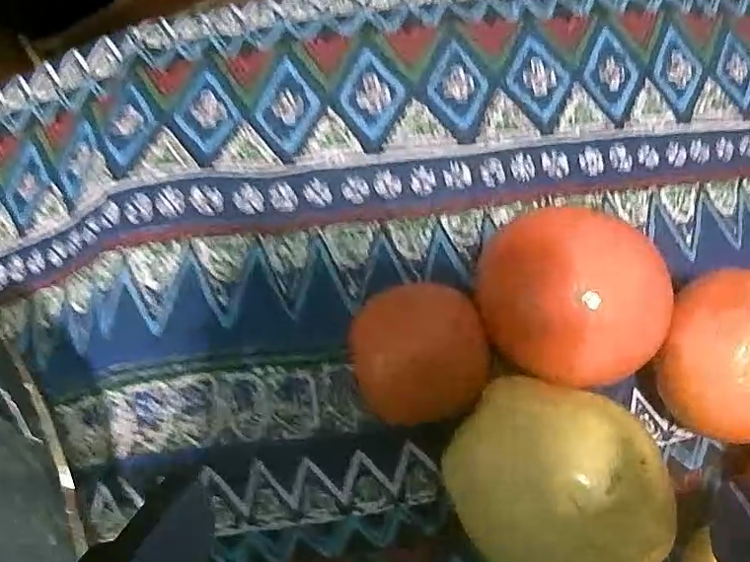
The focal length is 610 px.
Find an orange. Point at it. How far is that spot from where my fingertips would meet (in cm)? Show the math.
Where the fingertips would meet: pixel (456, 462), depth ≈ 13.1 cm
Orange: pixel (572, 292), depth ≈ 18.0 cm
Forward = object depth − fingertip depth = 18.0 − 13.1 = 4.9 cm
Right of the fingertips ≈ 3.5 cm
Down from the fingertips ≈ -3.9 cm
Distance = √(forward² + right² + down²) = √(4.9² + 3.5² + (-3.9)²) = 7.2 cm
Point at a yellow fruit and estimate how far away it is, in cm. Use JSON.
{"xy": [562, 492], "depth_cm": 16.0}
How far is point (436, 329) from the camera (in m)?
0.185
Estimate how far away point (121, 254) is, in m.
0.204
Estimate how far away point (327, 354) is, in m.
0.216
